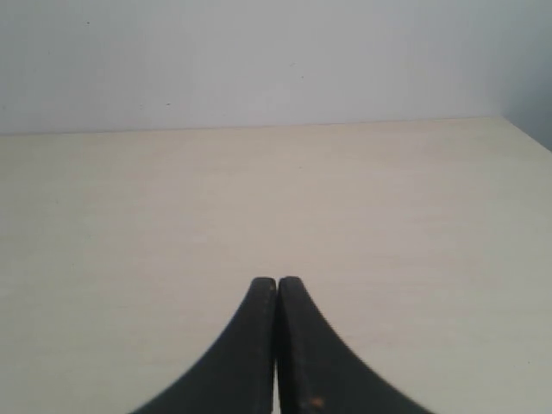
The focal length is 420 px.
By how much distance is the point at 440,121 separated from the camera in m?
0.72

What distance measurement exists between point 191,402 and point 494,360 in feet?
1.09

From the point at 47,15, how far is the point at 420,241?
569 millimetres

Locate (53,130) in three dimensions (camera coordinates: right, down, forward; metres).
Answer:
(-0.356, -0.096, 0.692)

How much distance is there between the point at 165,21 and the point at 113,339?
0.44 meters

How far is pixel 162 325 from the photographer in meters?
0.35

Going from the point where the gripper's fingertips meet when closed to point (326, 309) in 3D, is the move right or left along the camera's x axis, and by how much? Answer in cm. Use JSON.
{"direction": "right", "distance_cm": 4.5}

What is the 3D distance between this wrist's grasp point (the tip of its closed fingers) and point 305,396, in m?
0.06

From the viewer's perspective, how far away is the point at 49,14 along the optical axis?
1.933 feet

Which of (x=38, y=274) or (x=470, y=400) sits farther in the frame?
(x=38, y=274)

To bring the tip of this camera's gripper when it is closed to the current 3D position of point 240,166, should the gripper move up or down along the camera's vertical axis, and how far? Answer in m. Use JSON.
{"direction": "up", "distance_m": 0.064}

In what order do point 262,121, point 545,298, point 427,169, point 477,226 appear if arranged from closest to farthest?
point 545,298
point 477,226
point 427,169
point 262,121

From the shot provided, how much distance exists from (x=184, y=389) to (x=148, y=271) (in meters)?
0.36

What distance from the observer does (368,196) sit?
52.0 centimetres

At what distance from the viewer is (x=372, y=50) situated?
2.068 feet

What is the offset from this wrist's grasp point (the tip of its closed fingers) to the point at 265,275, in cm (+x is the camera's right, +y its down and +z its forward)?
(-0.8, 4.9, 28.4)

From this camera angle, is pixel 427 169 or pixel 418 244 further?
pixel 427 169

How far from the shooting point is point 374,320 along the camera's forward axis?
358 millimetres

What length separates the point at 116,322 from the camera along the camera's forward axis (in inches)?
14.09

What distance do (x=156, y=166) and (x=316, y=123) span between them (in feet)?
0.89

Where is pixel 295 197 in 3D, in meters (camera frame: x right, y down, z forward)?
(0.025, 0.008, 0.520)

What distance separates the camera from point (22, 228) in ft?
1.51

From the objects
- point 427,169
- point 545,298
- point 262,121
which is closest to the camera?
point 545,298

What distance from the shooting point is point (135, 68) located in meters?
0.64

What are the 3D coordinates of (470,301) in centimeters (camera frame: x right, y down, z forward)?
(17.2, 9.8, 37.6)

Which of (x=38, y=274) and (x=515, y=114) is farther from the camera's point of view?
(x=515, y=114)

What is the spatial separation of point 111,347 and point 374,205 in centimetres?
31.6
